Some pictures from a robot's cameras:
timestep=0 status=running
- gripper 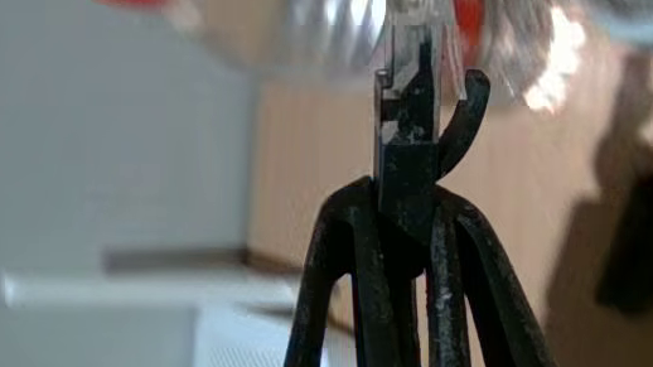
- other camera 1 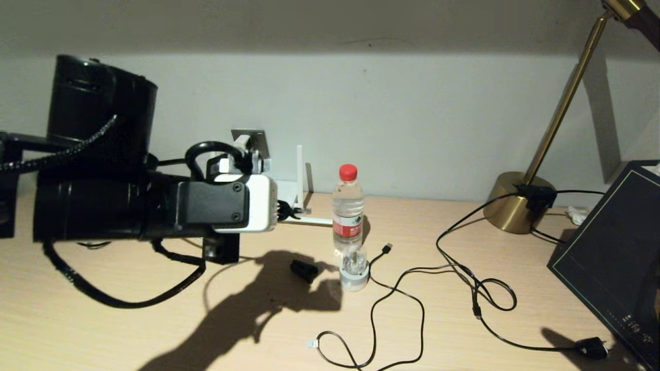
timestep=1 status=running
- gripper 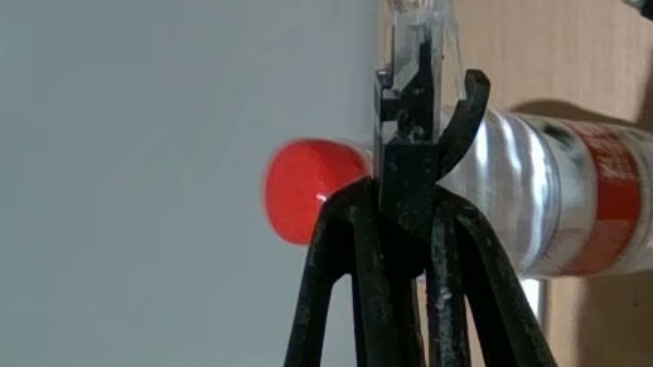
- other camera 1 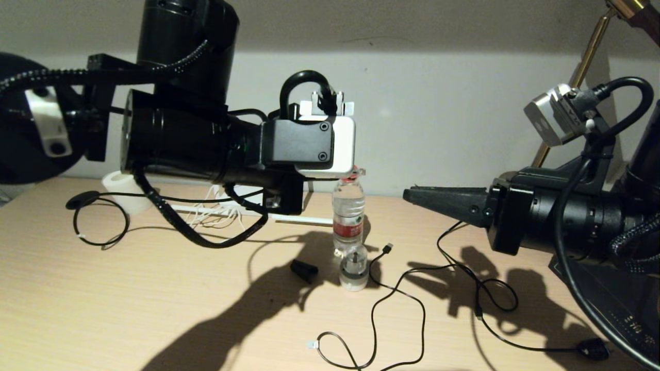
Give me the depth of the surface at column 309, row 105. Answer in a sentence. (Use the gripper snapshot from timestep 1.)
Measured from the camera, the surface at column 309, row 105 is 53.1 centimeters away.
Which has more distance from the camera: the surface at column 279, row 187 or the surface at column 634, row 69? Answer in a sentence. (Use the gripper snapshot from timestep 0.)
Between the surface at column 634, row 69 and the surface at column 279, row 187, the greater distance from the camera belongs to the surface at column 279, row 187.
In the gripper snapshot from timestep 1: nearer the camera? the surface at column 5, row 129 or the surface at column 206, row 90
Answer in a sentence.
Of the surface at column 5, row 129 and the surface at column 206, row 90, the camera is closer to the surface at column 5, row 129.
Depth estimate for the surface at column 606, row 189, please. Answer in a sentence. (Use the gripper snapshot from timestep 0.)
From the lens, the surface at column 606, row 189 is about 37.1 centimeters away.
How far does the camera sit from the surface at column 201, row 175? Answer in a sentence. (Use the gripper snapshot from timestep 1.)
Looking through the camera, the surface at column 201, row 175 is about 47.7 centimeters away.
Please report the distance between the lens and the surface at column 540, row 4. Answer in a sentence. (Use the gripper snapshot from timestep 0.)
The surface at column 540, row 4 has a depth from the camera of 37.5 centimeters.
